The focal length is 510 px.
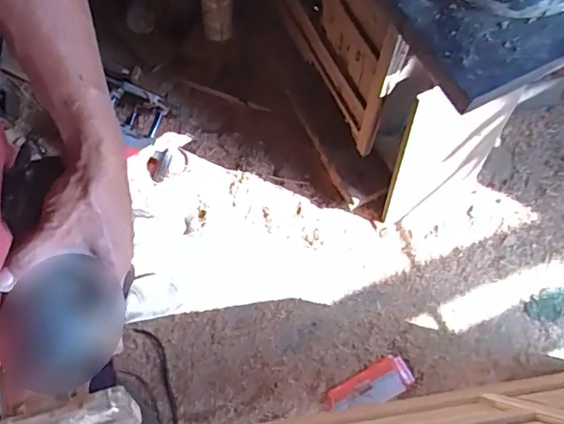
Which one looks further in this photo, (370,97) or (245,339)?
(245,339)

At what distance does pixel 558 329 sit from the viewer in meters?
1.339

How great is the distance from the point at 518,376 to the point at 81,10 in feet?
4.221

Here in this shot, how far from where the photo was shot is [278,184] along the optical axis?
1.396 metres

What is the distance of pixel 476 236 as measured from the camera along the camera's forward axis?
138.7cm

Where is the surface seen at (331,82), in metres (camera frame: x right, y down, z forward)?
(0.118, -0.317, 1.253)

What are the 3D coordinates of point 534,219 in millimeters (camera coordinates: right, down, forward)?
(656, 19, 1406)

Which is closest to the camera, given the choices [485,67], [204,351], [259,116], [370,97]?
[485,67]

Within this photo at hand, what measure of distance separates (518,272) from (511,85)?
3.119ft

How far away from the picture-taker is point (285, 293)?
1.338 m

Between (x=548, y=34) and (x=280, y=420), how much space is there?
972mm

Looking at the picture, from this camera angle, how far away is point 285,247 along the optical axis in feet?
4.518

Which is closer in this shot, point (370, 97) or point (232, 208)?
point (370, 97)

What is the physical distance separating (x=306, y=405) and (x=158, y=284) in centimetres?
46.7

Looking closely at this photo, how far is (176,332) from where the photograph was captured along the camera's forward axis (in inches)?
50.49

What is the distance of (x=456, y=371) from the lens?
129.6cm

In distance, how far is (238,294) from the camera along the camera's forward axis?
1335 millimetres

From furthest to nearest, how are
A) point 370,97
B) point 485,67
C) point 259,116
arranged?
1. point 259,116
2. point 370,97
3. point 485,67

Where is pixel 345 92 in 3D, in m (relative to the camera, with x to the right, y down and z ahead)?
(0.144, -0.275, 1.181)

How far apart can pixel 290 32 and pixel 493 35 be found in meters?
0.908

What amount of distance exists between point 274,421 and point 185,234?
20.24 inches

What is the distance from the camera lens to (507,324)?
134.4 centimetres
